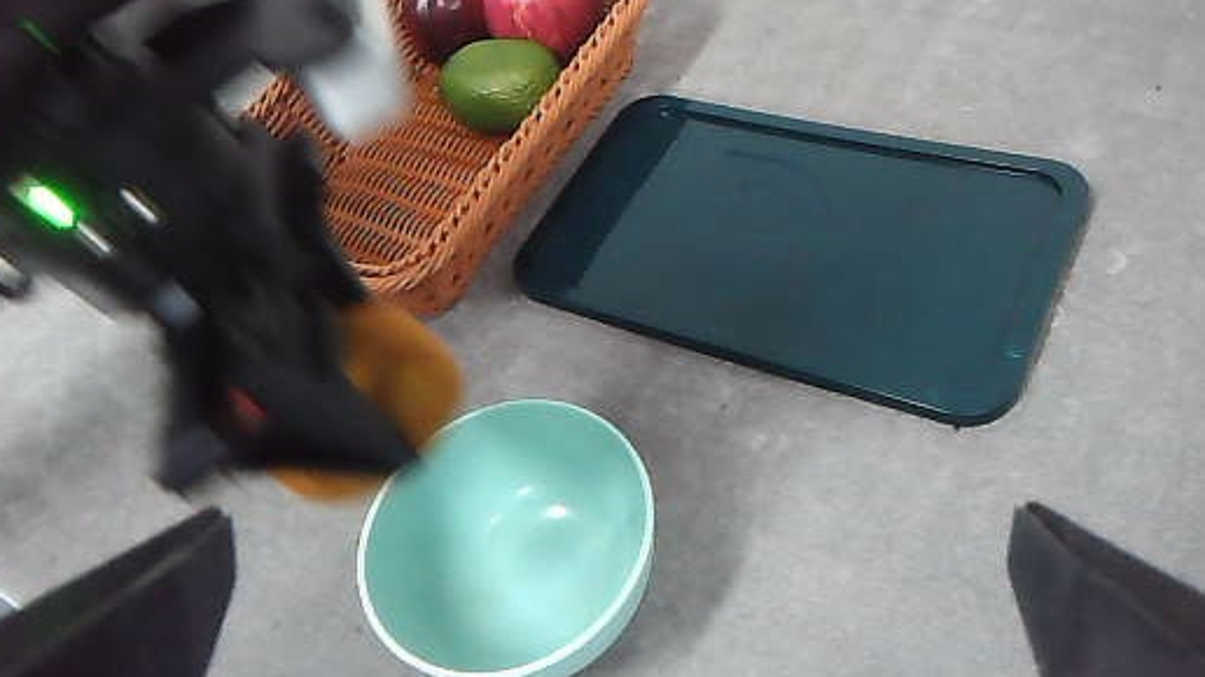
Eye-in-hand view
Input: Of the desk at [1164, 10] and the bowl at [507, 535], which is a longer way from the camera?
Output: desk
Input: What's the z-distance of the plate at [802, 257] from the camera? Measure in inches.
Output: 21.0
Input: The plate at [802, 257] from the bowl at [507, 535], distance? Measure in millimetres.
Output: 202
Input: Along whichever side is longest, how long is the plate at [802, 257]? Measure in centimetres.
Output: 26.8
